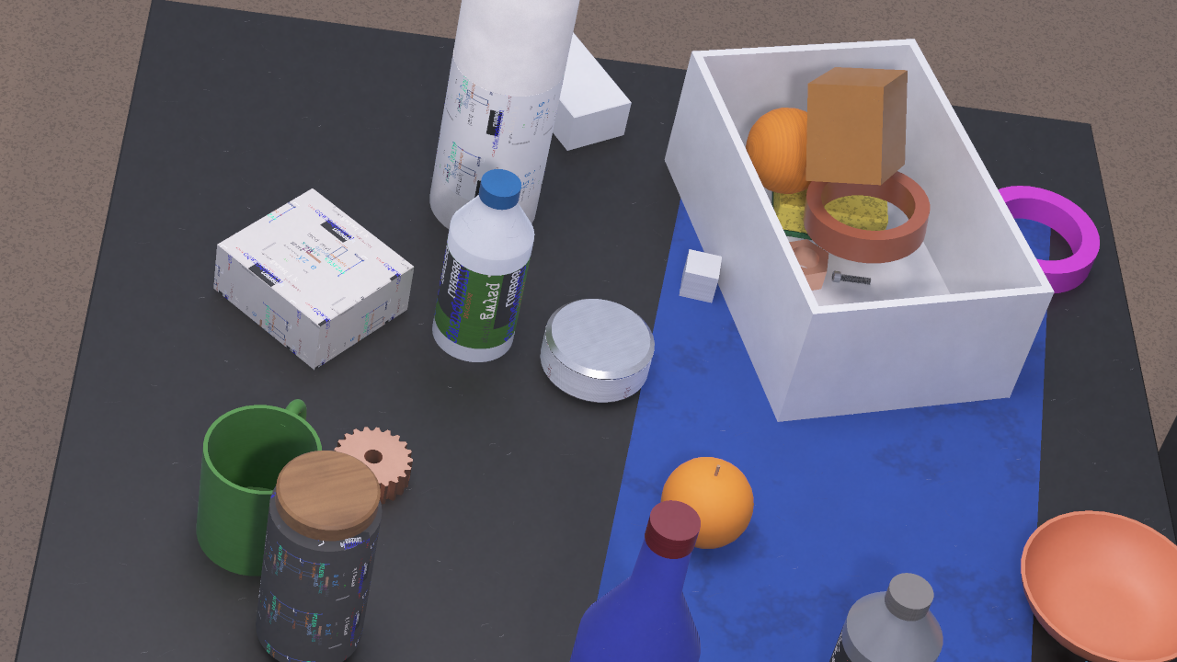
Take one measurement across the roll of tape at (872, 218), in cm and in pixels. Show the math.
Physical span ~ 10.0 cm
Endpoints: (805, 227), (929, 212)
Span in the image = sqrt((929 - 805)**2 + (227 - 212)**2) = 125 px
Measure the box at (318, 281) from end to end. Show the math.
Physical span ~ 12.5 cm
Endpoints: (249, 225), (376, 328)
Span in the image = sqrt((376 - 249)**2 + (328 - 225)**2) = 164 px
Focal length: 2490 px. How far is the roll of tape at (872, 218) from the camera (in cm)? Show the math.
Distance from the camera = focal length * physical span / span in the image = 2490 * 10.0 / 125 = 199.2 cm
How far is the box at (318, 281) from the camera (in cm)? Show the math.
Distance from the camera = focal length * physical span / span in the image = 2490 * 12.5 / 164 = 189.8 cm
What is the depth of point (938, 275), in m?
2.064
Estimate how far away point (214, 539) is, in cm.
172.0
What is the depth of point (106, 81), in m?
3.037
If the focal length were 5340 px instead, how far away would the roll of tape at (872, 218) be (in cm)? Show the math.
Distance from the camera = focal length * physical span / span in the image = 5340 * 10.0 / 125 = 427.2 cm
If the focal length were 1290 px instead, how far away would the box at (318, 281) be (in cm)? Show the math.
Distance from the camera = focal length * physical span / span in the image = 1290 * 12.5 / 164 = 98.3 cm
